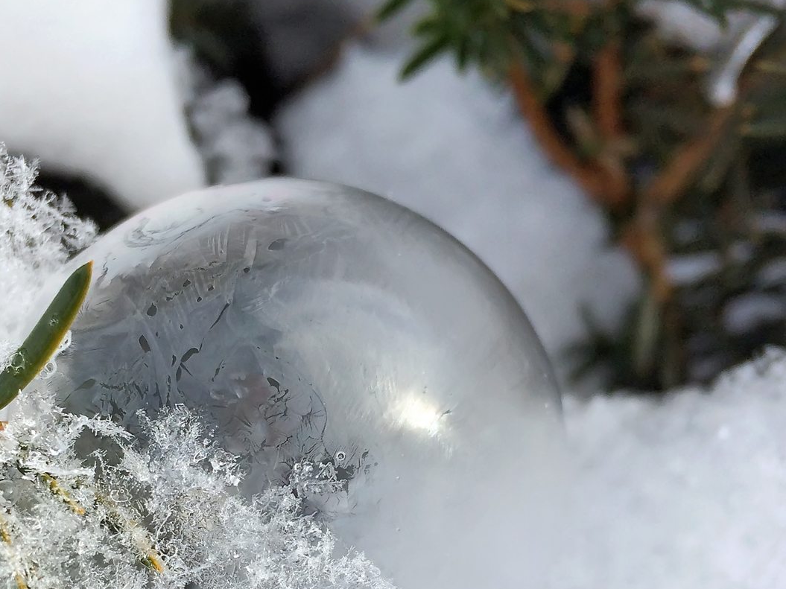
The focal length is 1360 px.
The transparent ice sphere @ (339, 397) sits 99 mm from the camera.
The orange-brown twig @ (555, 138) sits 161 mm from the camera.
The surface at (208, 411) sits 99 mm from the camera.
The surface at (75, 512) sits 98 mm from the camera.
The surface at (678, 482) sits 136 mm from the camera.
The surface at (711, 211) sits 154 mm from the camera.
